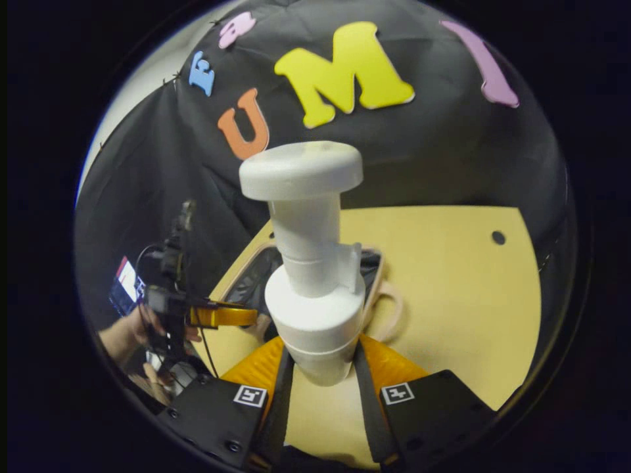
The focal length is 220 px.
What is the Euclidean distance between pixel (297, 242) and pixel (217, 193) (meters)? 0.862 meters
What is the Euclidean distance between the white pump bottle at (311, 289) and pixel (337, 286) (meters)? 0.011 meters
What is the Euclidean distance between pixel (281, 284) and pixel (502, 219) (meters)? 0.637 meters
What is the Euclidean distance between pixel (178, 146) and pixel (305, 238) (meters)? 0.892 meters
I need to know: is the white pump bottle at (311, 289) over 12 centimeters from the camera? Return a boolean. False
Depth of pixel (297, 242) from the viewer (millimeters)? 65 millimeters
